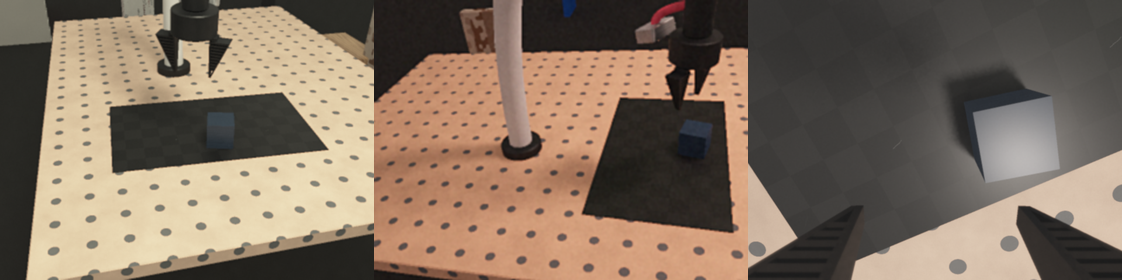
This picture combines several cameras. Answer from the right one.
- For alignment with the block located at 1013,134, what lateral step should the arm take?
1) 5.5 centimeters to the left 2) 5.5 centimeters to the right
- 2) 5.5 centimeters to the right
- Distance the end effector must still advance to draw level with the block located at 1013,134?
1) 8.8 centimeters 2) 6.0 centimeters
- 1) 8.8 centimeters
